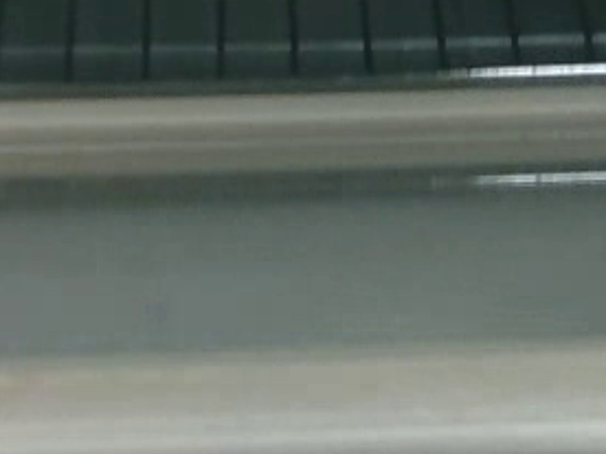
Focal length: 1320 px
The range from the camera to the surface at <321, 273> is 0.395 meters.
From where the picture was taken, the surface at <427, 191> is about 0.413 meters away.
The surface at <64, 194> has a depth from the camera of 0.417 meters.
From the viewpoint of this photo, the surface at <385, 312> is 0.385 meters away.
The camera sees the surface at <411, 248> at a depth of 0.399 meters.
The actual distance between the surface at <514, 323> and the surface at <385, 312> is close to 0.038 meters.
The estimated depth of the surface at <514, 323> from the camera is 0.381 meters.
